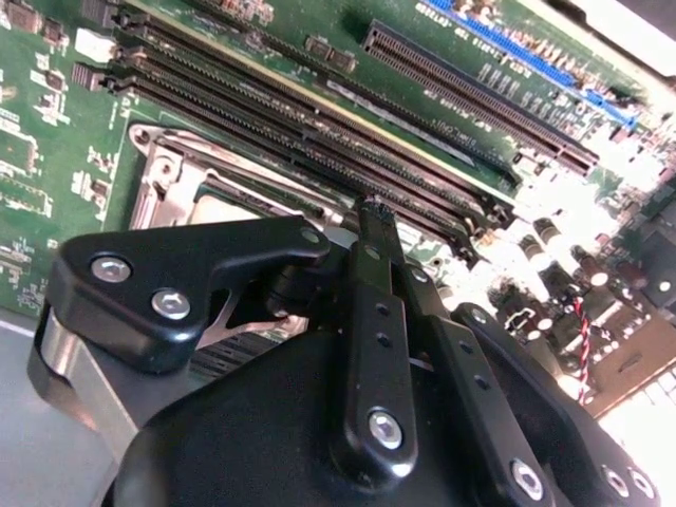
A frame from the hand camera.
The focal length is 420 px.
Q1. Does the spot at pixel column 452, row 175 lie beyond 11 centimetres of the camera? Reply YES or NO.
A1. YES

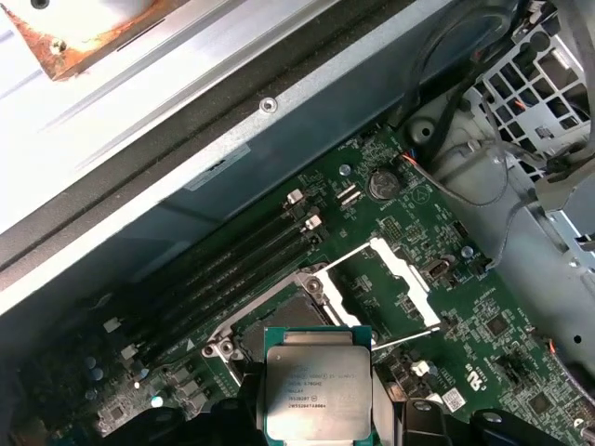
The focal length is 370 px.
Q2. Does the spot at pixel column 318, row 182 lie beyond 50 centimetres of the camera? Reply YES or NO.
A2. NO

